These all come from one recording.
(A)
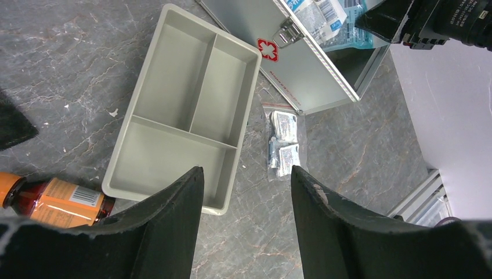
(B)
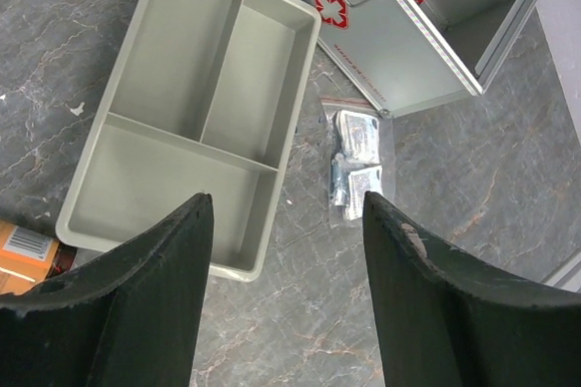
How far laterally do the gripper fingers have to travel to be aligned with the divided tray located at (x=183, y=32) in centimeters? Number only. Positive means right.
-8.6

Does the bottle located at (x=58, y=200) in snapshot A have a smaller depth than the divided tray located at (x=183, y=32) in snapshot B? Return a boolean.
true

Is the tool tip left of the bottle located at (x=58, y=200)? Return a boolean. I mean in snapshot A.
false

